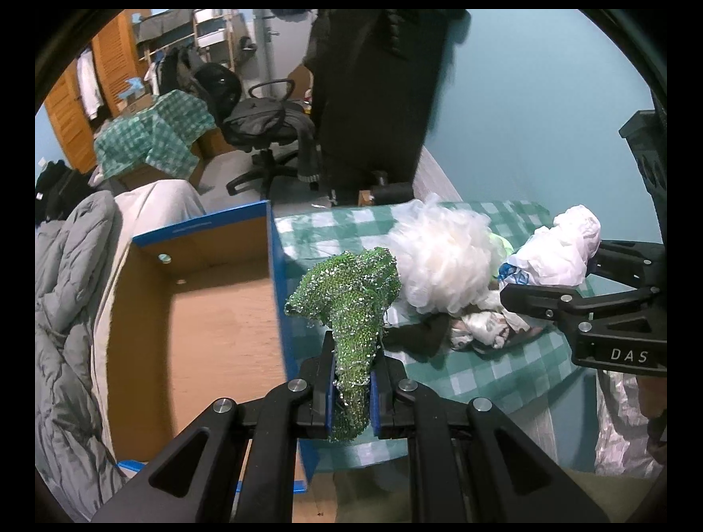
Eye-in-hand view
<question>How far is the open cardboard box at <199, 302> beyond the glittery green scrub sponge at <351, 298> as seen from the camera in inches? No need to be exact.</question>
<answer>around 9 inches</answer>
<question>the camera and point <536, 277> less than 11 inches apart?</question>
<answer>yes</answer>
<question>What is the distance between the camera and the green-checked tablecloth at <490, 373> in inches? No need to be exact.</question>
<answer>around 11 inches</answer>
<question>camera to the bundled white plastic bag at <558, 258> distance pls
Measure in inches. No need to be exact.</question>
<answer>around 4 inches</answer>
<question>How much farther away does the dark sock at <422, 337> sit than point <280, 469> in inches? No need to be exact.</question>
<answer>around 9 inches</answer>
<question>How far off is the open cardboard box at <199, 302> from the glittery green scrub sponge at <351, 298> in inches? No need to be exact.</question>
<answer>around 13 inches</answer>
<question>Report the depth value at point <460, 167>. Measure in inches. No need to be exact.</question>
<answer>around 33 inches</answer>
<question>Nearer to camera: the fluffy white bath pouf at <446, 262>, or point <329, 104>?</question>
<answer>the fluffy white bath pouf at <446, 262></answer>
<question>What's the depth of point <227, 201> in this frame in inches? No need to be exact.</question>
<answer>around 56 inches</answer>
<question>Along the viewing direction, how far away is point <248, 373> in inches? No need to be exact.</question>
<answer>around 11 inches</answer>
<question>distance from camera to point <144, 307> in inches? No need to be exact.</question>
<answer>around 10 inches</answer>
